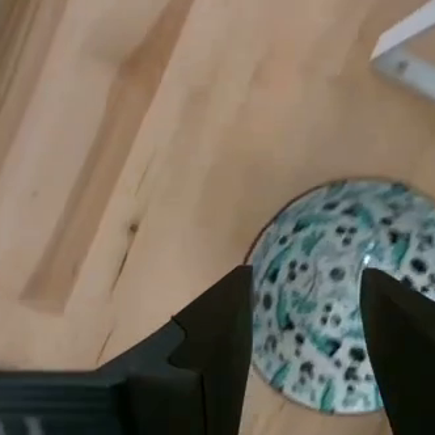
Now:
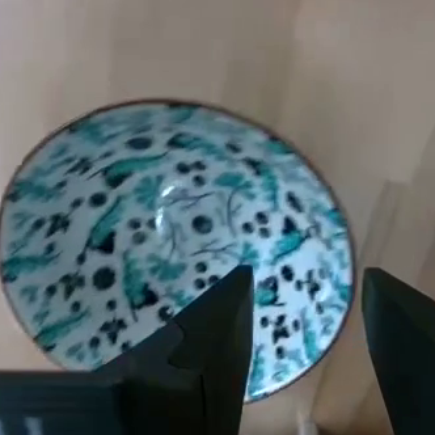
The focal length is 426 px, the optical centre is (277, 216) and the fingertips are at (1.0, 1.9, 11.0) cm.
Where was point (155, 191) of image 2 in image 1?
[314, 243]
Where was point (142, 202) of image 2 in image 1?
[303, 249]
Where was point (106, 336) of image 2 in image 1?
[272, 344]
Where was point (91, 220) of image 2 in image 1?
[273, 254]
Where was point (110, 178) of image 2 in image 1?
[296, 226]
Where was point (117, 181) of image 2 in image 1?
[298, 229]
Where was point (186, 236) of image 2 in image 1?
[323, 281]
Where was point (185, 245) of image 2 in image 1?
[320, 288]
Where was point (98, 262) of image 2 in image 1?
[266, 288]
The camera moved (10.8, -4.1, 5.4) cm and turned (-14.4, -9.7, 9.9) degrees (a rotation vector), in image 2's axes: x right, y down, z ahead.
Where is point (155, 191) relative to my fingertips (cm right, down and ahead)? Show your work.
Same point in image 1: (314, 243)
Lens distortion: small
Corrected for the turn = (314, 243) rotated by (14.4, 9.7, -9.9) degrees = (385, 121)
Shift in x = 385 − 155 = 230 px
Pixels from centre = 385 − 277 = 108 px
Depth = (focal length × move right − pixels from centre × move ahead) / shift = (426 × 10.8 − 108 × 5.4) / 230 = (4600.8 − 583.2) / 230 = 4017.6 / 230 = 17.5 cm
Right of the camera = (x − centre x) × depth / focal length = (155 − 277) × 17.5 / 426 = -5.0 cm
Down from the camera = (y − centre y) × depth / focal length = (191 − 216) × 17.5 / 426 = -1.0 cm
Offset = (right, down, depth) − fingertips = (-5.0, -1.0, 17.5) − (1.0, 1.9, 11.0) = (-6.0, -2.9, 6.5) cm
Between the fingers? no
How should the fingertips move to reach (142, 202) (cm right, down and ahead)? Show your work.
Same point in image 1: (303, 249)
Lens distortion: small
Corrected for the turn = (303, 249) rotated by (14.4, 9.7, -9.9) degrees = (374, 129)
Shift in x = 374 − 142 = 232 px
Pixels from centre = 374 − 277 = 97 px
Depth = (focal length × move right − pixels from centre × move ahead) / shift = (426 × 10.8 − 97 × 5.4) / 232 = (4600.8 − 523.8) / 232 = 4077 / 232 = 17.6 cm
Right of the camera = (x − centre x) × depth / focal length = (142 − 277) × 17.6 / 426 = -5.6 cm
Down from the camera = (y − centre y) × depth / focal length = (202 − 216) × 17.6 / 426 = -0.6 cm
Offset = (right, down, depth) − fingertips = (-5.6, -0.6, 17.6) − (1.0, 1.9, 11.0) = (-6.6, -2.5, 6.6) cm
Between the fingers? no
